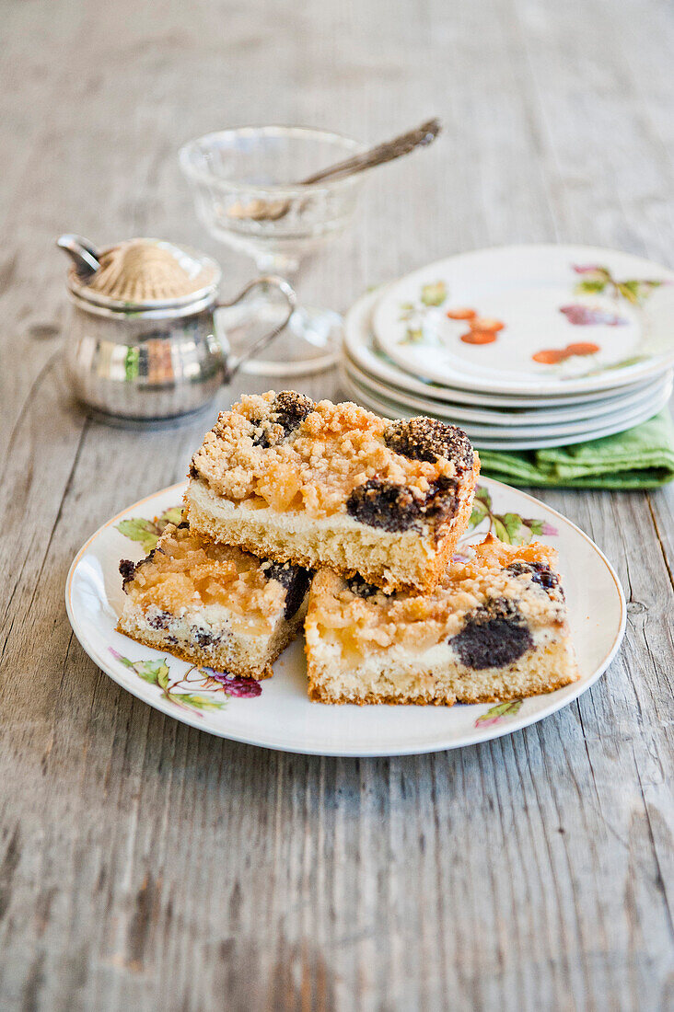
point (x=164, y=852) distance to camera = 18 inches.
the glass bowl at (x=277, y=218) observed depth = 28 inches.
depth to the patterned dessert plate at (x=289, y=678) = 19 inches.
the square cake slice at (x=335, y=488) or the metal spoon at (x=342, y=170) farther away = The metal spoon.
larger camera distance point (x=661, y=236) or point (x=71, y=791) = Point (x=661, y=236).
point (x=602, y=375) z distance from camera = 25 inches.
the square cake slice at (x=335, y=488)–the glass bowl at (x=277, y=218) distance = 10 inches.
